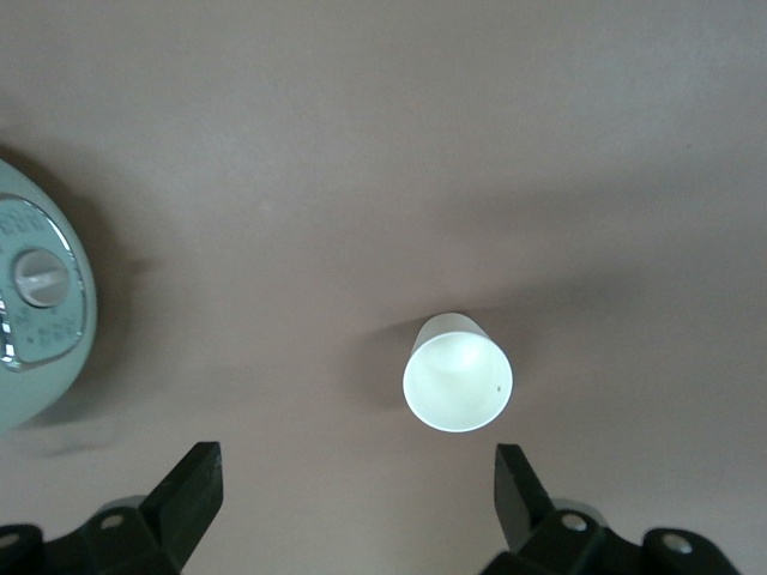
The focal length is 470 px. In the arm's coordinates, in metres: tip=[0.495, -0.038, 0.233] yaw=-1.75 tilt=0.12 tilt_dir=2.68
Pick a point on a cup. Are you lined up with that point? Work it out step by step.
Cup: at (459, 380)
Where the gripper would land: (384, 308)
Gap right in the picture ~ 0.064 m
Gap up in the picture ~ -0.062 m
Picture right, in the arm's axes = (cos(yaw), sin(yaw)) = (cos(-1.75), sin(-1.75)) = (-0.178, -0.984)
Picture up, in the arm's axes = (-sin(yaw), cos(yaw)) = (0.984, -0.178)
Move = gap right * picture right + gap up * picture up = 0.064 * (-0.178, -0.984) + (-0.062) * (0.984, -0.178) = (-0.072, -0.052) m
Target = tip + move = (0.495, -0.038) + (-0.072, -0.052) = (0.423, -0.090) m
Length of the move = sqrt((-0.072)**2 + (-0.052)**2) = 0.089 m
Lined up (within 0.02 m)? 0.089 >= 0.02, so no
